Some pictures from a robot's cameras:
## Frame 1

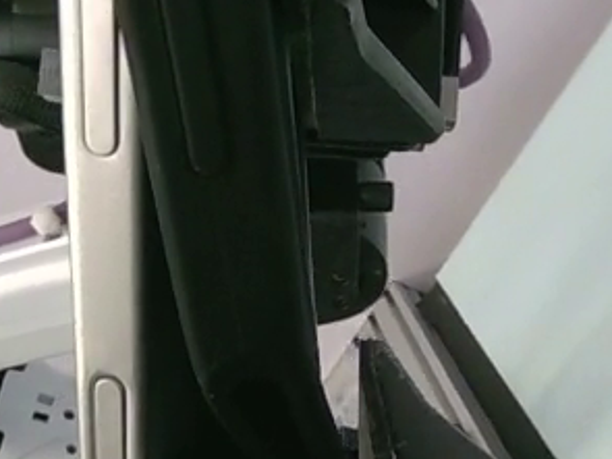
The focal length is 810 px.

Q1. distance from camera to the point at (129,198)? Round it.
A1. The camera is 9 centimeters from the point at (129,198).

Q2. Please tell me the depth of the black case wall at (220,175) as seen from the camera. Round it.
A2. The camera is 8 centimeters from the black case wall at (220,175).

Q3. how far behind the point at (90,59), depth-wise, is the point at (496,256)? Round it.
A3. 59 centimeters farther.

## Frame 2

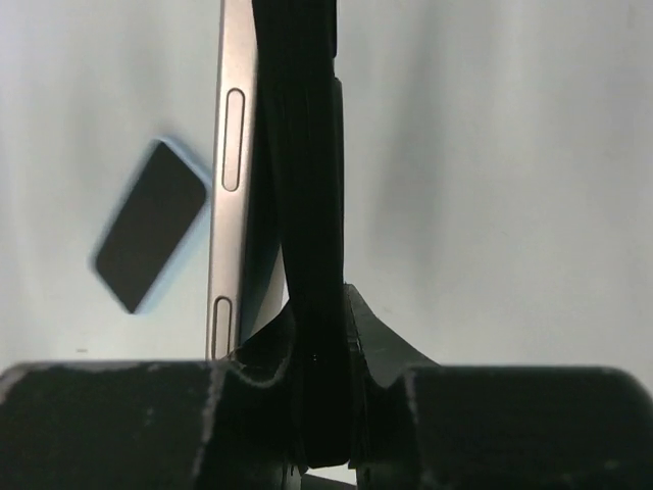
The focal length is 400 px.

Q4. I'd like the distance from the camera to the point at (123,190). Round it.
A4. Somewhere near 35 centimeters.

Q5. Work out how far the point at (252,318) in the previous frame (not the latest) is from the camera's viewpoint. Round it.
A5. Maybe 8 centimeters.

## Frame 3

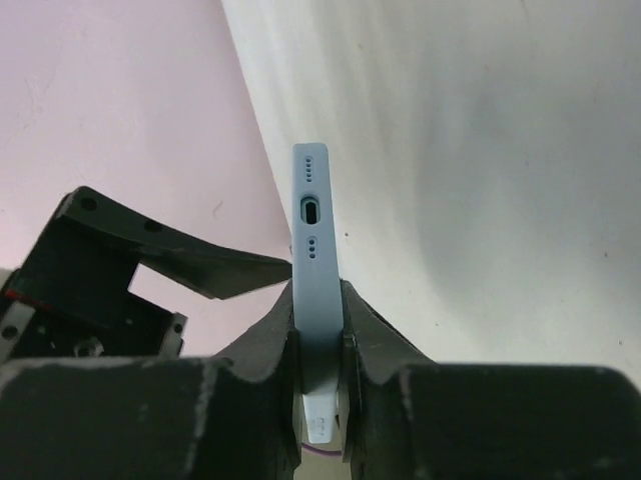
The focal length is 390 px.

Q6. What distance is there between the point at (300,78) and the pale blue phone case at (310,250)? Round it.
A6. Roughly 31 centimeters in a straight line.

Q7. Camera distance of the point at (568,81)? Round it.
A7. It's roughly 12 centimeters from the lens.

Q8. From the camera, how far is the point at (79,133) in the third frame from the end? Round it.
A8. The camera is 9 centimeters from the point at (79,133) in the third frame from the end.

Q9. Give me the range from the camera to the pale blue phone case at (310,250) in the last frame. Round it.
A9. Its depth is about 11 centimeters.

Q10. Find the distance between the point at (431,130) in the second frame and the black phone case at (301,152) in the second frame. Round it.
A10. Around 19 centimeters.

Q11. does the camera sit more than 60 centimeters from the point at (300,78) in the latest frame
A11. no

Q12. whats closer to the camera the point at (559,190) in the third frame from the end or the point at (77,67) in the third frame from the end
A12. Going with the point at (77,67) in the third frame from the end.

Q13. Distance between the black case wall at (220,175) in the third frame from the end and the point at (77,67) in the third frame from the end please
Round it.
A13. About 2 centimeters apart.

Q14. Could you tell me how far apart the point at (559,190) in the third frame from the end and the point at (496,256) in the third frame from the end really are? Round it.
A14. Around 8 centimeters.

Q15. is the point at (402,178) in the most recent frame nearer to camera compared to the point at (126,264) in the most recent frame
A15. no

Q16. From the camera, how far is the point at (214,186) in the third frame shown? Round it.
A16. About 75 centimeters from the camera.

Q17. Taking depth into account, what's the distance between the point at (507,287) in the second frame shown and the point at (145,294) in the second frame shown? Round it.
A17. I get 29 centimeters.

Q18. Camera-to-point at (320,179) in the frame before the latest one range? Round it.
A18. 7 centimeters, roughly.

